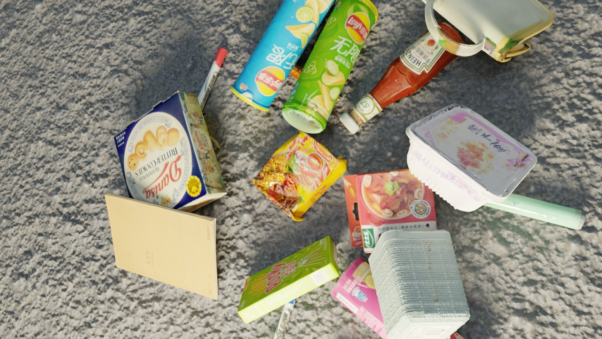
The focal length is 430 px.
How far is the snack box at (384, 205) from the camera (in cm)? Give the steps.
Edge pixels: (348, 215), (434, 204)
Physical size ≈ 12.4 cm
Apparent size = √((434 − 348)² + (215 − 204)²) = 87 px
Depth = focal length × physical size / apparent size = 430 × 12.4 / 87 = 61.3 cm
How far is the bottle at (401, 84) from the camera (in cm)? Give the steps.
Edge pixels: (346, 128), (456, 31)
Physical size ≈ 21.9 cm
Apparent size = √((456 − 346)² + (128 − 31)²) = 147 px
Depth = focal length × physical size / apparent size = 430 × 21.9 / 147 = 64.1 cm
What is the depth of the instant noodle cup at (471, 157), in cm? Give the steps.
Edge pixels: (415, 122), (508, 197)
Physical size ≈ 15.5 cm
Apparent size = √((508 − 415)² + (197 − 122)²) = 119 px
Depth = focal length × physical size / apparent size = 430 × 15.5 / 119 = 56.0 cm
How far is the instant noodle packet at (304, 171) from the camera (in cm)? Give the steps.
Edge pixels: (323, 145), (273, 203)
Physical size ≈ 12.1 cm
Apparent size = √((323 − 273)² + (203 − 145)²) = 77 px
Depth = focal length × physical size / apparent size = 430 × 12.1 / 77 = 67.6 cm
